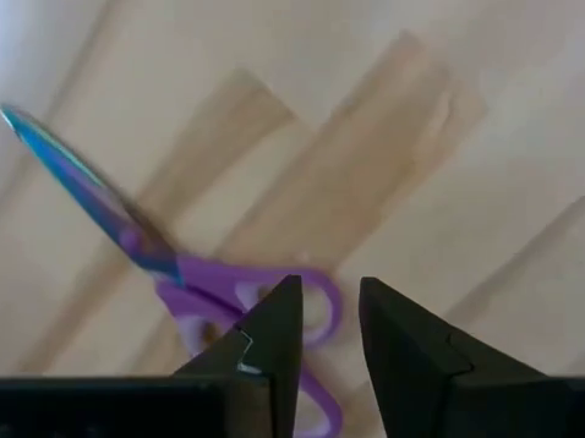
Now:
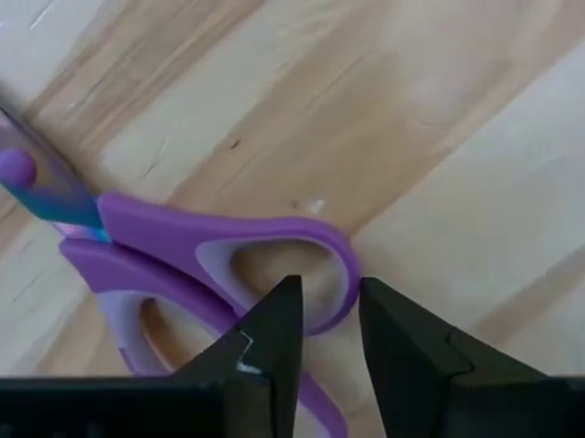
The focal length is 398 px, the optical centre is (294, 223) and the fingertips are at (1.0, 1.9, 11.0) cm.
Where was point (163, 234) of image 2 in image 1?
[215, 278]
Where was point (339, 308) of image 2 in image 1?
[327, 327]
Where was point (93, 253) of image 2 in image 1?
[171, 292]
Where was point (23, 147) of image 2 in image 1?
[135, 228]
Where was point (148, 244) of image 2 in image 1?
[207, 285]
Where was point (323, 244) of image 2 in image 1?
[313, 283]
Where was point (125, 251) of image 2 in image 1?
[194, 291]
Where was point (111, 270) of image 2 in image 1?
[185, 302]
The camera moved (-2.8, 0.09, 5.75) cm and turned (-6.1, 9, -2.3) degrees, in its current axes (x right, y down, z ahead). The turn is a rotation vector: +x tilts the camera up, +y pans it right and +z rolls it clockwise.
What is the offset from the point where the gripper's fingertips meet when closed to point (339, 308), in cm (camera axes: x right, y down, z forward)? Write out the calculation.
In image 1: (327, 327)
Lens distortion: small
Corrected for the turn = (327, 327) rotated by (6.1, -9, 2.3) degrees = (261, 283)
Disparity in x = 261 − 339 = -78 px
Pixels from centre = 261 − 294 = -33 px
Depth = (focal length × move right − pixels from centre × move ahead) ÷ disparity = (398 × (-2.8) − (-33) × 5.75) ÷ (-78) = (-1114.4 − (-189.75)) ÷ (-78) = -924.65 ÷ (-78) = 11.9 cm
Right of the camera = (x − centre x) × depth ÷ focal length = (339 − 294) × 11.9 ÷ 398 = 1.3 cm
Down from the camera = (y − centre y) × depth ÷ focal length = (308 − 223) × 11.9 ÷ 398 = 2.5 cm
Offset = (right, down, depth) − fingertips = (1.3, 2.5, 11.9) − (1.0, 1.9, 11.0) = (0.3, 0.6, 0.9) cm
Is that point where the fingertips would close? maybe
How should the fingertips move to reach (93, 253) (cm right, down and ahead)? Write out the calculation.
In image 1: (171, 292)
Lens distortion: small
Corrected for the turn = (171, 292) rotated by (6.1, -9, 2.3) degrees = (98, 245)
Disparity in y = 245 − 253 = -8 px, too small to triangulate
Estimated depth ≈ 11.7 cm
Right of the camera = (x − centre x) × depth ÷ focal length = (93 − 294) × 11.7 ÷ 398 = -5.9 cm
Down from the camera = (y − centre y) × depth ÷ focal length = (253 − 223) × 11.7 ÷ 398 = 0.9 cm
Offset = (right, down, depth) − fingertips = (-5.9, 0.9, 11.7) − (1.0, 1.9, 11.0) = (-6.9, -1.0, 0.7) cm
Is that point where the fingertips would close? no
